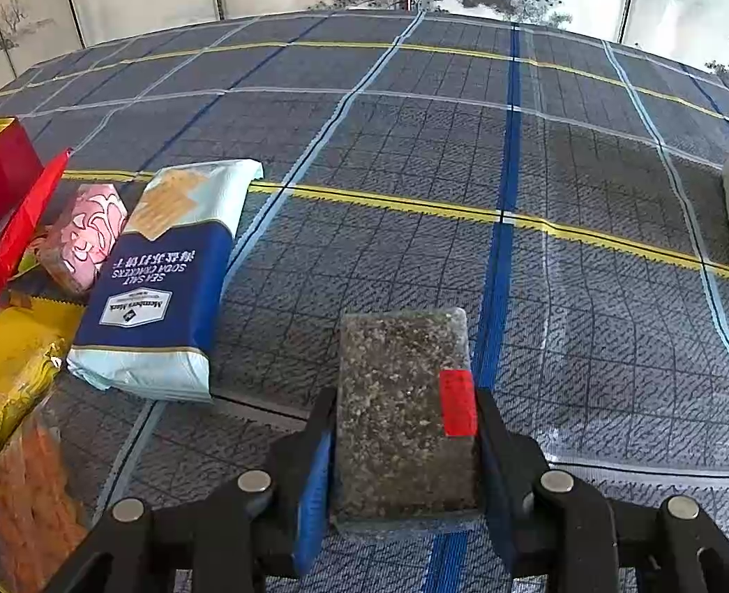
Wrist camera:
From the viewpoint of this shot, is the spot at pixel <725, 164> under 50 centimetres away? True or false?
true
how far away is the spot at pixel <238, 268> from the camera in this shot
Give it in centimetres. Digits only.
17.1
Camera-to-spot at pixel <274, 462> range, in centimetres? Digits only.
8.7
the depth at the spot at pixel <473, 61>, in centimetres? Digits only.
30.3
Camera distance of the spot at pixel <493, 318>, in centimetres? Digits only.
14.7
